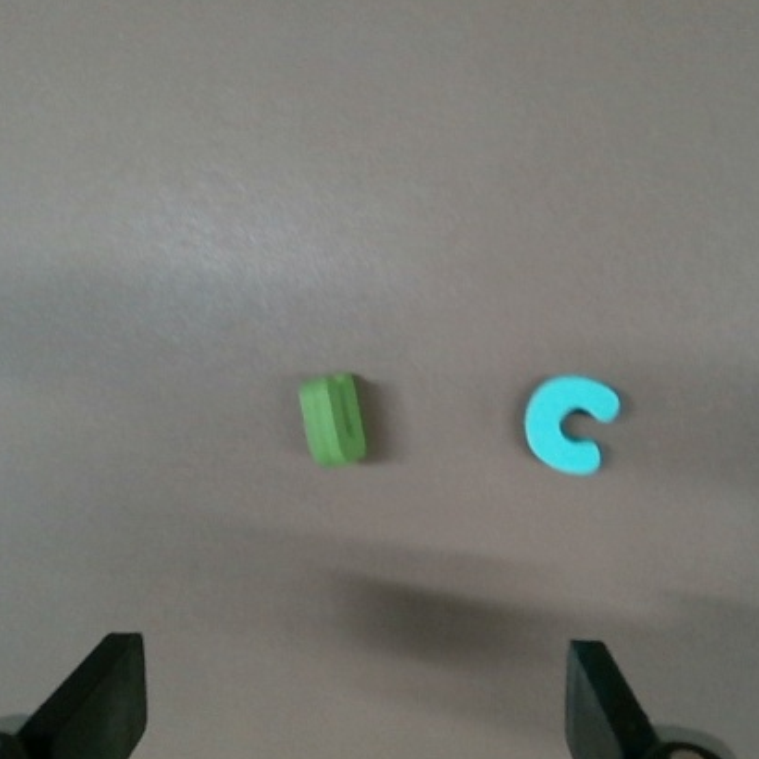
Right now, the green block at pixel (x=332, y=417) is 0.062 m from the gripper tips.
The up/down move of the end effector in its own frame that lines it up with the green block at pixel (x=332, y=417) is 0.056 m up.
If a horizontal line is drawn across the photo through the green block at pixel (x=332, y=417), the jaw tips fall below it.
